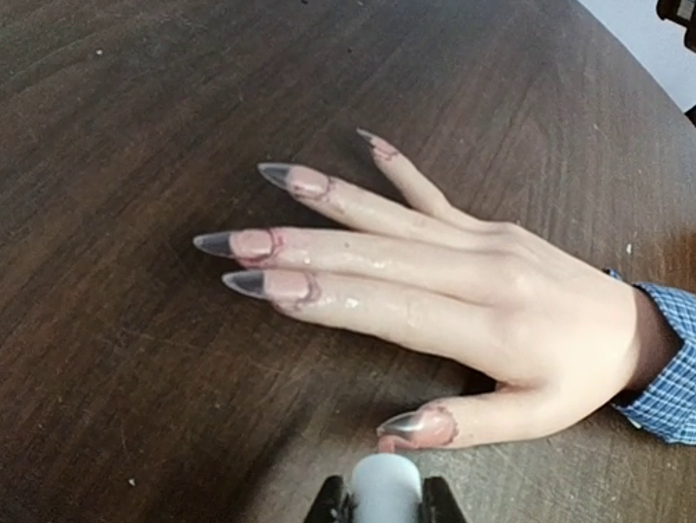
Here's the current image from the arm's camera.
viewer distance to the spot at column 132, row 490: 10.8 centimetres
the spot at column 239, row 332 observed depth: 14.0 centimetres
distance the spot at column 176, row 33 to the white cylindrical cap located at column 384, row 497: 18.8 centimetres
camera range to the white cylindrical cap located at column 384, row 497: 8.2 centimetres
front-most of the spot at column 605, row 167, the spot at column 538, row 219: the spot at column 538, row 219
